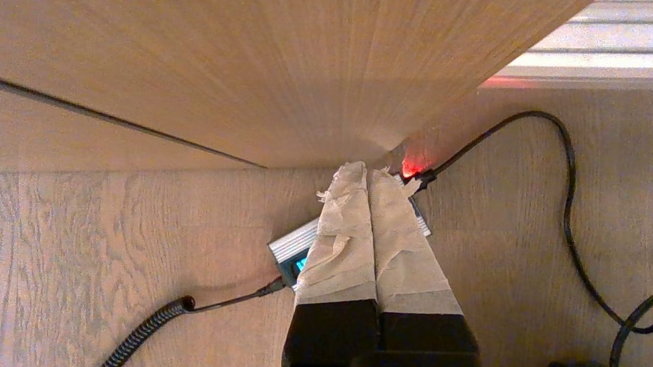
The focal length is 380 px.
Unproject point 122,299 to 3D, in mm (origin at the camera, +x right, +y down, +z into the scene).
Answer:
(-328, 186, 594)

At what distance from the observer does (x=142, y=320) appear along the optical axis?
593mm

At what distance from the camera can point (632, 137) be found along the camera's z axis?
0.586 metres

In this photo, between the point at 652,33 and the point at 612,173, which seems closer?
the point at 652,33

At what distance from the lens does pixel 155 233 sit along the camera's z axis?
0.595 meters

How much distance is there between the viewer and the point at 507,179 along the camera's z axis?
1.928 ft

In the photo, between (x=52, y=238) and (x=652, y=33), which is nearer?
(x=652, y=33)

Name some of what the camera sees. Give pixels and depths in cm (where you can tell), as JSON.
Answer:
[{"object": "black cable", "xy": [569, 211]}, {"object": "wooden floor", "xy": [102, 256], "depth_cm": 59.6}, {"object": "grey box", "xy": [286, 250], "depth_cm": 53.9}]

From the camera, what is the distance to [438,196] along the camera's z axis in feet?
1.933

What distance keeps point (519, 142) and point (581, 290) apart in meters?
0.255

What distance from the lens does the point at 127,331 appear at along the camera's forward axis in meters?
0.594

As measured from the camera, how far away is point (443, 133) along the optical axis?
590mm

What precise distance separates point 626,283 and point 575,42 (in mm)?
382

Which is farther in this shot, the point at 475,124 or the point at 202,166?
the point at 475,124

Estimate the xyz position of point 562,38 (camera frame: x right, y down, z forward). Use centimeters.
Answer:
(32.7, -20.2, 52.0)

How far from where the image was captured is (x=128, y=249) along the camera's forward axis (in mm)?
595

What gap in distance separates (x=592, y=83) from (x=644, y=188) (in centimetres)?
18.8

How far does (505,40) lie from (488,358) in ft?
2.034
